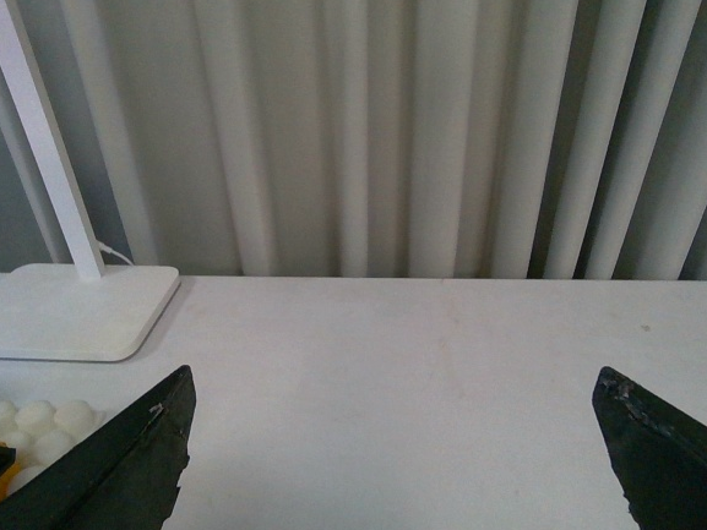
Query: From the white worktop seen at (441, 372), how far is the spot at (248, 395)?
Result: The Euclidean distance from the white worktop seen at (441, 372) to the spot at (248, 395) measures 7.1 inches.
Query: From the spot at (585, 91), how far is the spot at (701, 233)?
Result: The Euclidean distance from the spot at (585, 91) to the spot at (701, 233) measures 9.6 inches.
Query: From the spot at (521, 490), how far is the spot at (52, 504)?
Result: The Euclidean distance from the spot at (521, 490) to the spot at (52, 504) measures 13.9 inches.
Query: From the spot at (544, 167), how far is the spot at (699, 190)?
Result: The Euclidean distance from the spot at (544, 167) to the spot at (699, 190) measures 6.8 inches.
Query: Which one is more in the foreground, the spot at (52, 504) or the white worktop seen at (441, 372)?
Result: The spot at (52, 504) and the white worktop seen at (441, 372) differ in depth, and the closer of them is the spot at (52, 504).
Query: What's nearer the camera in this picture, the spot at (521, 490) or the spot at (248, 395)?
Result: Measured from the camera, the closer of the spot at (521, 490) and the spot at (248, 395) is the spot at (521, 490).
